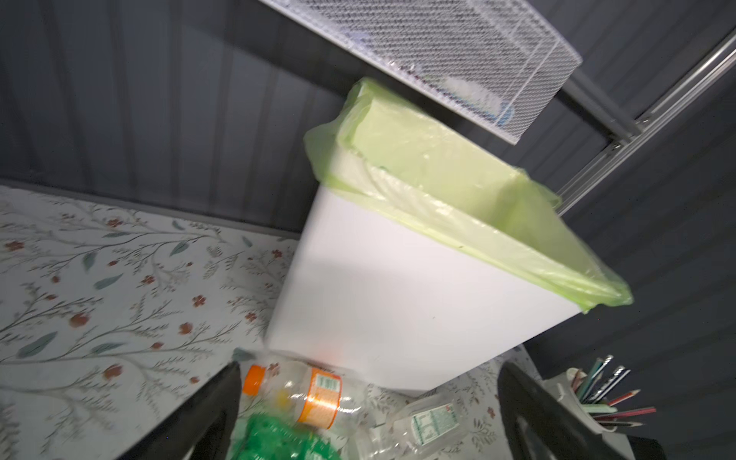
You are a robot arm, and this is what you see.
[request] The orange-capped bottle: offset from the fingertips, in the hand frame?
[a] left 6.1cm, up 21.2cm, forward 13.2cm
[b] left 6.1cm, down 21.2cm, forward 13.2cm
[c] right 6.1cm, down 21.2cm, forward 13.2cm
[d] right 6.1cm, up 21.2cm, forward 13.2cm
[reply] [b] left 6.1cm, down 21.2cm, forward 13.2cm
